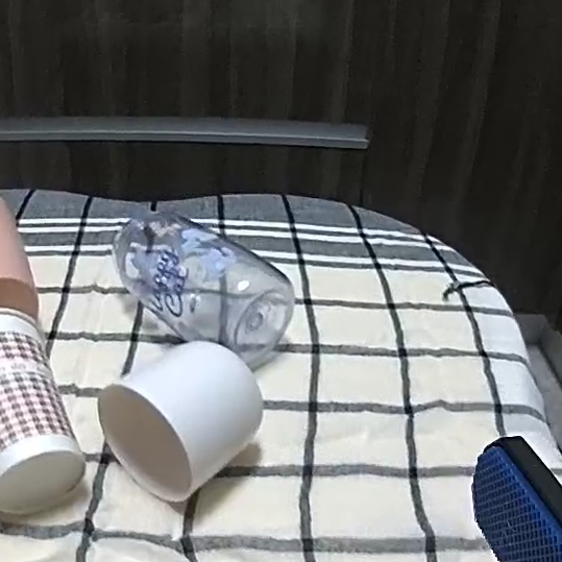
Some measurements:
Q: How wide must the gripper open to fit around the white cup at pixel (181, 415)? Use a full sentence.
A: From the image, the width of the white cup at pixel (181, 415) is estimated at 8.4 cm.
Q: What distance is the white cup at pixel (181, 415) from the camera at? Use a full sentence.
A: Looking through the camera, the white cup at pixel (181, 415) is about 28.9 cm away.
